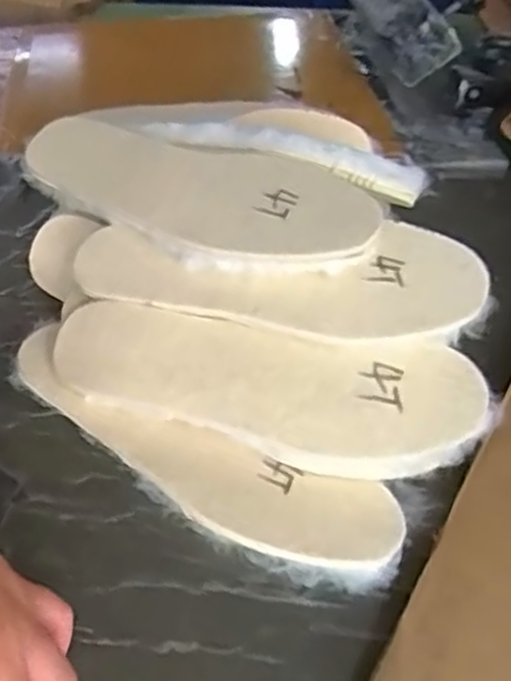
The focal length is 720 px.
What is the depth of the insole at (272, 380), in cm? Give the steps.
Opposite edges: (54, 367), (489, 424)
Real size ≈ 26.7 cm
Size in the image = √((489 - 54)² + (424 - 367)²) = 439 px
Depth = focal length · real size / size in the image = 720 · 26.7 / 439 = 43.8 cm
